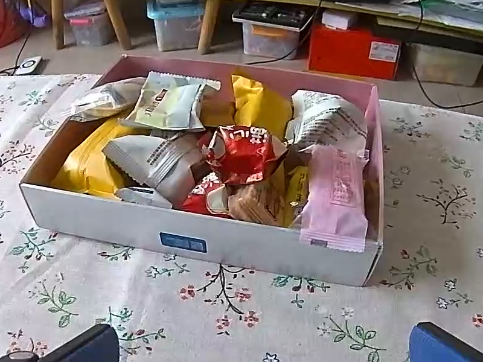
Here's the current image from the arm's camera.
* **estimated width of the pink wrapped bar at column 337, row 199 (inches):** 1.4
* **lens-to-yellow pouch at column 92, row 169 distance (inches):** 12.0
